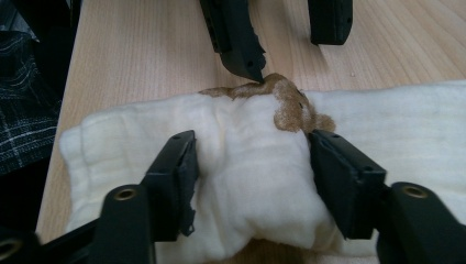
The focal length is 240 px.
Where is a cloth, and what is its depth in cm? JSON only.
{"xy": [256, 200], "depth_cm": 7.0}
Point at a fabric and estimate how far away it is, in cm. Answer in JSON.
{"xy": [18, 67], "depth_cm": 19.9}
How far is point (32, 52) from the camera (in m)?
0.21
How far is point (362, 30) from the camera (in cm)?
14.7
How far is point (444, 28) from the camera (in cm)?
14.8
